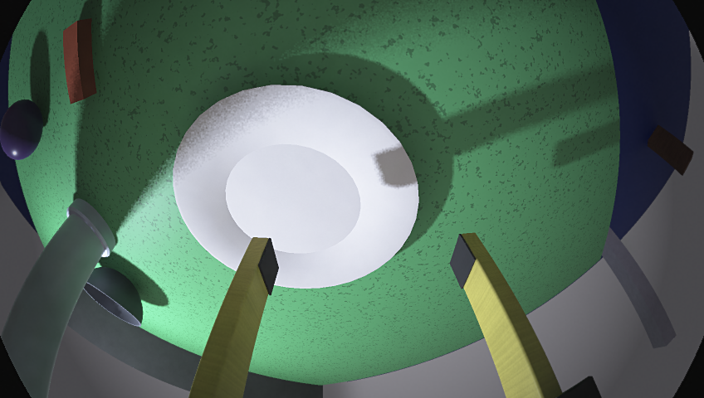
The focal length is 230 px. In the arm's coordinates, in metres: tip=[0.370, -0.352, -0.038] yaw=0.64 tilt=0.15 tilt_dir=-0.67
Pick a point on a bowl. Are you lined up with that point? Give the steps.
Bowl: at (117, 293)
Where the gripper would land: (359, 197)
Gap right in the image: about -0.353 m
Gap up in the image: about -0.130 m
Image right, in the arm's axes = (cos(yaw), sin(yaw)) = (cos(0.64), sin(0.64)) = (0.802, 0.597)
Image up, in the arm's axes = (-sin(yaw), cos(yaw)) = (-0.597, 0.802)
Move = gap right * image right + gap up * image up = -0.353 * (0.802, 0.597) + (-0.130) * (-0.597, 0.802) = (-0.205, -0.315) m
Goal = tip + move = (0.370, -0.352) + (-0.205, -0.315) = (0.165, -0.667) m
Distance to move = sqrt((-0.205)^2 + (-0.315)^2) = 0.376 m
Lined up (within 0.02 m)? 0.376 >= 0.02, so no
